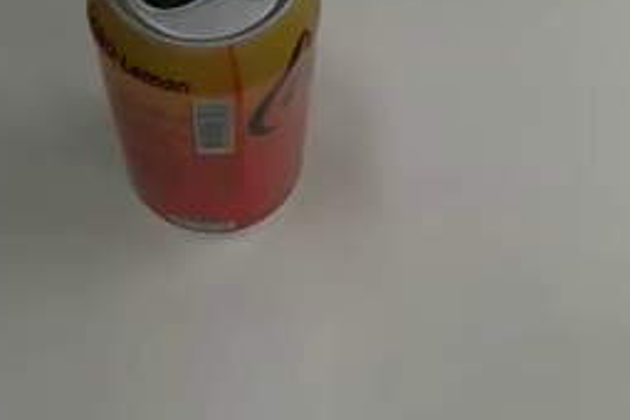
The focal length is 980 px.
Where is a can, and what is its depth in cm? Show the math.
Pixel: (203, 30)
Edge pixels: (96, 45), (310, 70)
Size in pixels = √((310 - 96)² + (70 - 45)²) = 215 px
Real size ≈ 6.0 cm
Depth = focal length · real size / size in pixels = 980 · 6.0 / 215 = 27.3 cm
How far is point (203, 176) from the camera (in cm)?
30.6
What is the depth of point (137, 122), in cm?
28.5
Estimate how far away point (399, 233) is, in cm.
36.5
